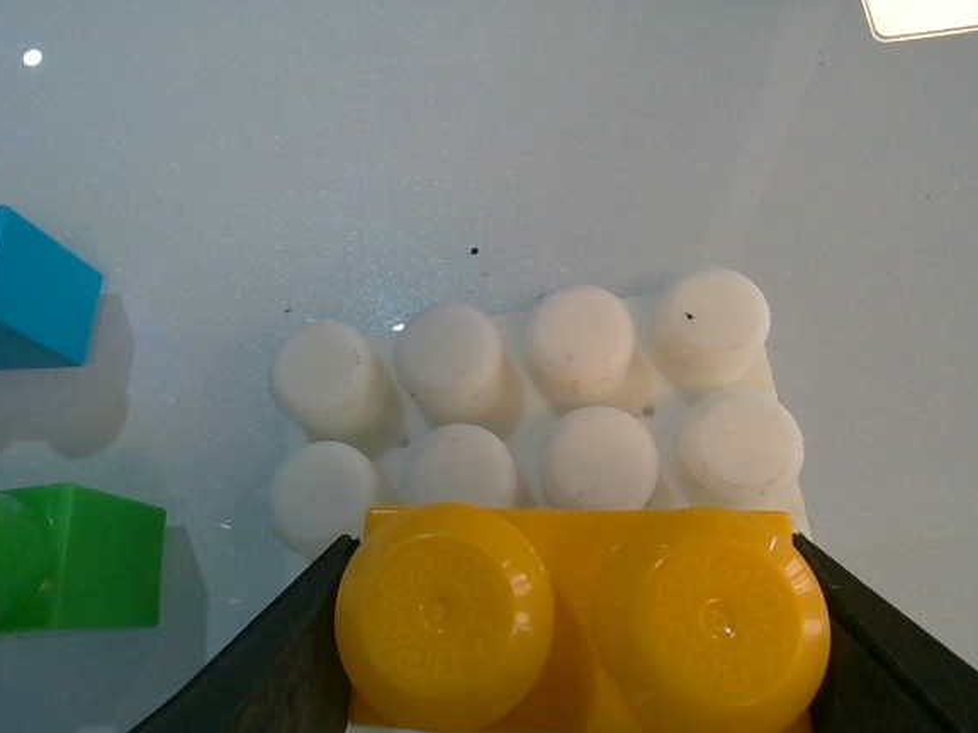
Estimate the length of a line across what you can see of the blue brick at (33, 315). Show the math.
Real size ≈ 4.2 cm
Endpoints: (33, 224), (33, 369)
Size in the image = 369 - 224 = 145 px
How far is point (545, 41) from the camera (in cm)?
22.5
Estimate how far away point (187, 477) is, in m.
0.188
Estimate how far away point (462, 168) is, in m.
0.212
